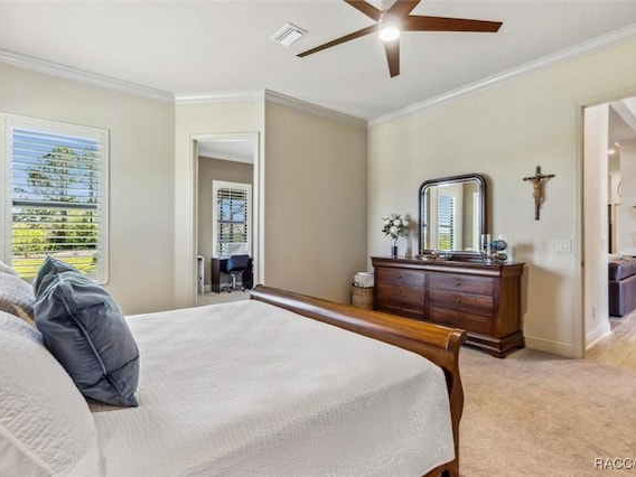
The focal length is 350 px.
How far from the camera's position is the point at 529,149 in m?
3.50

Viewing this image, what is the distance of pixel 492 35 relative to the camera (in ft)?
9.51

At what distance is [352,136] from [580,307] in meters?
3.40

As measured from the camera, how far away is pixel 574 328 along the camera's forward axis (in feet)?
10.5

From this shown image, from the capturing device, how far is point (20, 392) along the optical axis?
784 millimetres

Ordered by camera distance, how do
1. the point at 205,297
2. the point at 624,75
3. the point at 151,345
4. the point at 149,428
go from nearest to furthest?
the point at 149,428, the point at 151,345, the point at 624,75, the point at 205,297

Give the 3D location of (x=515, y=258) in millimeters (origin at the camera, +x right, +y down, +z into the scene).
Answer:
(2053, 203, 3604)

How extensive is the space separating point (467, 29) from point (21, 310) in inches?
113

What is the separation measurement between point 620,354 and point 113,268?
5.14m

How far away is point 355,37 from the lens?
95.5 inches

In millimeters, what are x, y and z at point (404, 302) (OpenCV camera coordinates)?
(1022, 757, 4086)

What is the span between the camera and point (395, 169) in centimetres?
481

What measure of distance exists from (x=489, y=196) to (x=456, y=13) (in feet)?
6.27

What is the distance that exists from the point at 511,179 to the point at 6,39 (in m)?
4.86

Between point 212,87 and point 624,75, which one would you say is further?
point 212,87

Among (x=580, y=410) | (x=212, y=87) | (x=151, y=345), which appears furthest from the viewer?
(x=212, y=87)

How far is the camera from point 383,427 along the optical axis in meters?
1.20

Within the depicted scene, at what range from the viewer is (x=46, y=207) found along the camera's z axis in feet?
11.3

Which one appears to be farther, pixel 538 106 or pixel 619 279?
pixel 619 279

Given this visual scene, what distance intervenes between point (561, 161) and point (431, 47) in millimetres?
1624

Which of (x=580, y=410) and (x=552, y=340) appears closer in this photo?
(x=580, y=410)

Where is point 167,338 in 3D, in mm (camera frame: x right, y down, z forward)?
(-746, 496, 1725)

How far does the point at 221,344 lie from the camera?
1657 mm
